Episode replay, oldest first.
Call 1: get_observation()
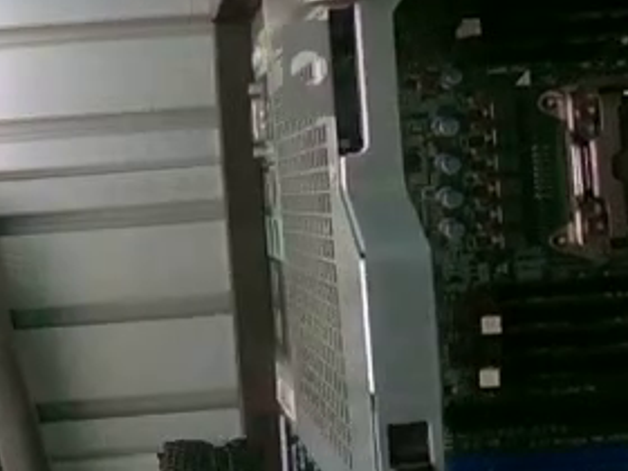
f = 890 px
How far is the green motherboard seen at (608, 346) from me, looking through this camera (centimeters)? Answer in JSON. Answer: {"result_cm": 38.5}
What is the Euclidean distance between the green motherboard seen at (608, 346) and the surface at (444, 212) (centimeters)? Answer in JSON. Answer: {"result_cm": 8.5}
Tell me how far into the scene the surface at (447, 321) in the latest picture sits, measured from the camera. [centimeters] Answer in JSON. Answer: {"result_cm": 37.3}
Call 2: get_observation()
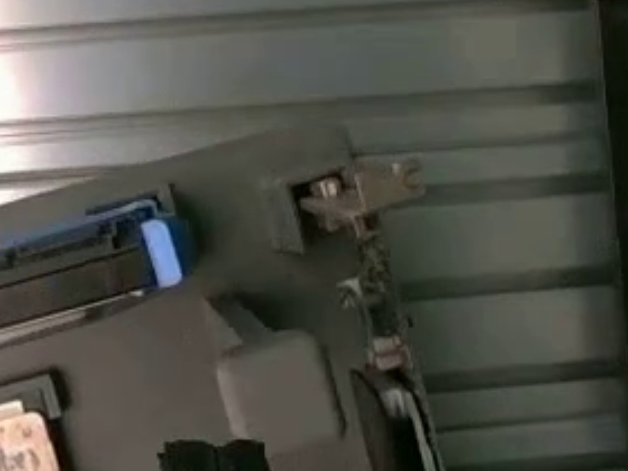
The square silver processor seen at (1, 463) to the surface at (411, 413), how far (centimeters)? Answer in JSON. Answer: {"result_cm": 16.0}
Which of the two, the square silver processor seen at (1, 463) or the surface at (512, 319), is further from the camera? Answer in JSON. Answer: {"result": "surface at (512, 319)"}
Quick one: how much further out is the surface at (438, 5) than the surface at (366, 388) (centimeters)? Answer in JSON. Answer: {"result_cm": 7.0}
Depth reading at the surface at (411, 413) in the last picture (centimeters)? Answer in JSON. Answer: {"result_cm": 30.6}
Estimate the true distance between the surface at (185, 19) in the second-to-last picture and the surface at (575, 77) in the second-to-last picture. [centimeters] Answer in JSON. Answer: {"result_cm": 16.1}
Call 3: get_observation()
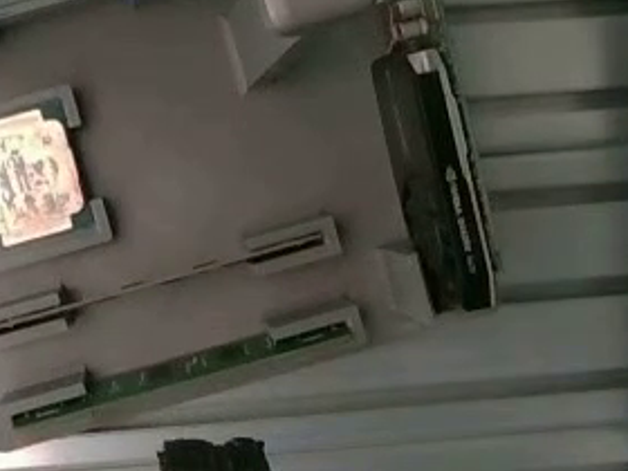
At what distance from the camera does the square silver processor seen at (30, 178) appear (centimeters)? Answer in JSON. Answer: {"result_cm": 33.3}
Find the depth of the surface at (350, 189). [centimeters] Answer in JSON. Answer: {"result_cm": 37.0}
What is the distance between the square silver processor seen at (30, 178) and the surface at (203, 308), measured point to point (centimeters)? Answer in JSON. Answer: {"result_cm": 8.8}
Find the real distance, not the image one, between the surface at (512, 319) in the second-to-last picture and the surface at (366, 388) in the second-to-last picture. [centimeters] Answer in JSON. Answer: {"result_cm": 10.3}
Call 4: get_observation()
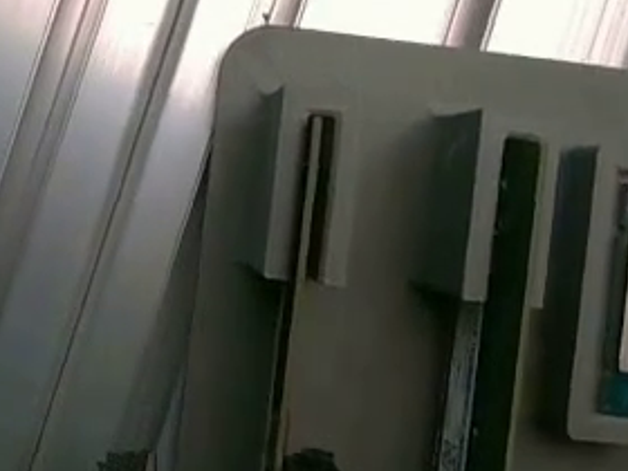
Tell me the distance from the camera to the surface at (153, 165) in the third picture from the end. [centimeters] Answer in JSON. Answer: {"result_cm": 36.2}
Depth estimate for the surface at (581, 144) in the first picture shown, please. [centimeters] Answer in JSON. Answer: {"result_cm": 37.7}
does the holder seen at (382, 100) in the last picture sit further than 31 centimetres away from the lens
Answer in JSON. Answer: {"result": false}
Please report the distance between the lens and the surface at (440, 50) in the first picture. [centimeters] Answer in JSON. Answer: {"result_cm": 36.8}
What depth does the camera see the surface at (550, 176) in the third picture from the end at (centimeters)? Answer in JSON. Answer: {"result_cm": 39.9}
